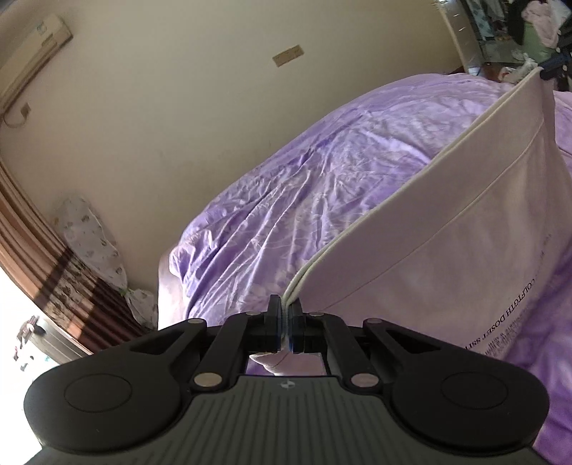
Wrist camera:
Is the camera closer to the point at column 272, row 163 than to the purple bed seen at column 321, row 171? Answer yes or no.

No

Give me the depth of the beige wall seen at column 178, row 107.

1.57 m

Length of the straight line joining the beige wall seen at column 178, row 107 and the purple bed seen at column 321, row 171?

1.29 m

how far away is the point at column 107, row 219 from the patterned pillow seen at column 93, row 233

0.17 m

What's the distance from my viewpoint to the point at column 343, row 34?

1.67 m

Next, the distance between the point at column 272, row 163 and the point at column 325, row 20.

1.56 m

